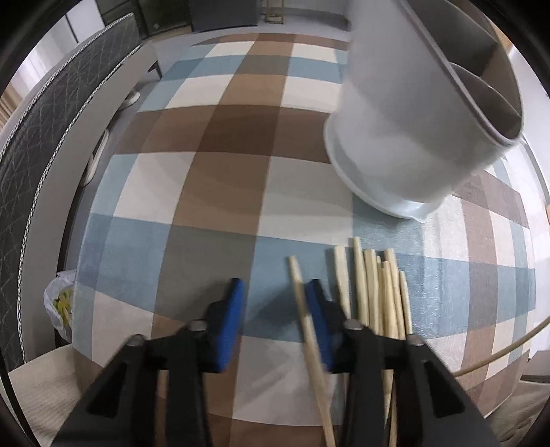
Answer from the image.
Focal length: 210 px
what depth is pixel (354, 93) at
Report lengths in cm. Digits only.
8.6
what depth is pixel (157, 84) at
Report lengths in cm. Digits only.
19.6
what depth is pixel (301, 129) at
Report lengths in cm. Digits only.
16.5
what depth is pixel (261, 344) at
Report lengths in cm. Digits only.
11.6
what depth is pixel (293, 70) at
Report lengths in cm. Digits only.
19.7
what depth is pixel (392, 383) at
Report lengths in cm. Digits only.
10.1
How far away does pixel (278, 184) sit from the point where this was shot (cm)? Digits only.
14.7
